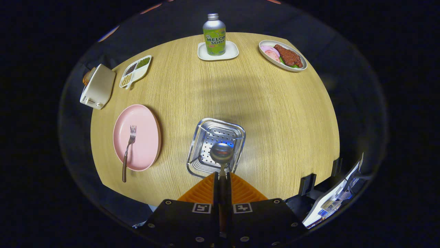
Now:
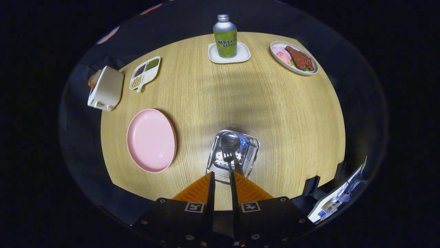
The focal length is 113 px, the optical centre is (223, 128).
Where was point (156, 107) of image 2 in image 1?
[143, 103]
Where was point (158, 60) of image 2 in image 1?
[149, 58]
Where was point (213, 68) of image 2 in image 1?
[201, 65]
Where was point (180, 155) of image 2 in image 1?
[165, 153]
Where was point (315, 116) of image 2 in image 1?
[305, 111]
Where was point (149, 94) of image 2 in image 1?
[137, 92]
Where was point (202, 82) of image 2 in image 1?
[190, 78]
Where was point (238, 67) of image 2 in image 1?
[226, 64]
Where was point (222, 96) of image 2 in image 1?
[209, 92]
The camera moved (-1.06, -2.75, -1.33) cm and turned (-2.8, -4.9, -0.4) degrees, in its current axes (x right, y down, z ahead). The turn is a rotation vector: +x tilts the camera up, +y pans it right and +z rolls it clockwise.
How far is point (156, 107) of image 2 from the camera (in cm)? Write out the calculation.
In image 1: (143, 103)
Lens distortion: too large to triangulate
Depth ≈ 31.5 cm
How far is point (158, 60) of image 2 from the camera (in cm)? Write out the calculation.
In image 1: (149, 58)
Lens distortion: too large to triangulate
Depth ≈ 31.9 cm
